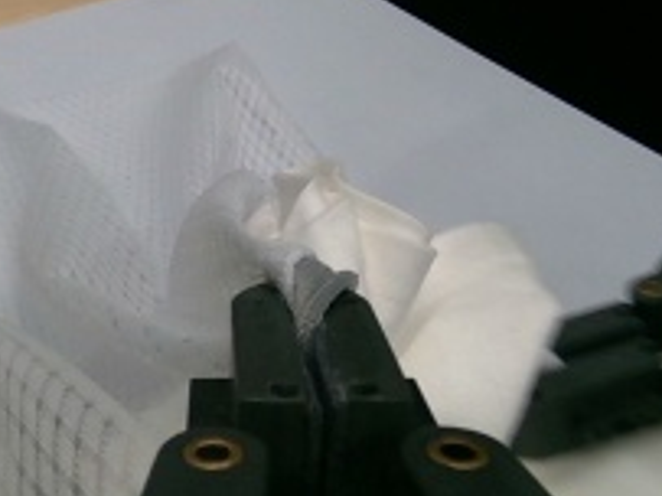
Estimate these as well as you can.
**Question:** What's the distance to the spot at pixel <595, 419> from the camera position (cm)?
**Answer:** Roughly 17.4cm.

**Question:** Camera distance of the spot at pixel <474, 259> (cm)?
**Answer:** Approximately 18.1cm.

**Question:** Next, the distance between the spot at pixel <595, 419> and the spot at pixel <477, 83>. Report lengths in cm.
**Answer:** About 32.0cm, straight-line.

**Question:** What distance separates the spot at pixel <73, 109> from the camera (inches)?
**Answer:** About 13.6in from the camera.

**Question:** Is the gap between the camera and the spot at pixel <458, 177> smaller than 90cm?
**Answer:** Yep

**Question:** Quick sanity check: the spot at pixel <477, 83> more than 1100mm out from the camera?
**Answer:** Nope

